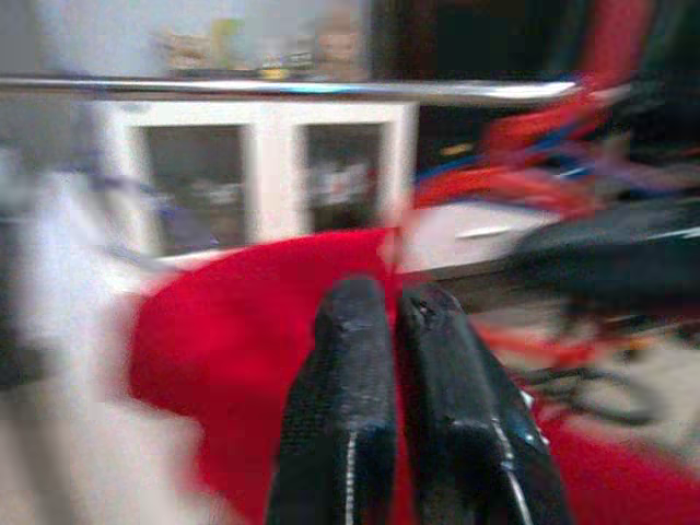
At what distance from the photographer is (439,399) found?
6.1cm

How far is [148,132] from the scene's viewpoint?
35.40 inches

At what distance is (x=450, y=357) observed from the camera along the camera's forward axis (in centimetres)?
6.7

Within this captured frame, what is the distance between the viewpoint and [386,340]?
0.225 ft

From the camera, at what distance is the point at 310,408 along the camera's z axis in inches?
2.40

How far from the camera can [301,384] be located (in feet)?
0.215

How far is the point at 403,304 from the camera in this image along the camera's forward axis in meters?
0.081

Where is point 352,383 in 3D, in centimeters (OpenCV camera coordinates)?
(-0.1, 1.7, 6.1)

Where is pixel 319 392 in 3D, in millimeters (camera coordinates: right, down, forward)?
(-5, 18, 62)

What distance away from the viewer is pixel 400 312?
0.081m

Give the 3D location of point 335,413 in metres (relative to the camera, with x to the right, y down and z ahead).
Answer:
(-0.003, 0.020, 0.058)

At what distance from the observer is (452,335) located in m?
0.071
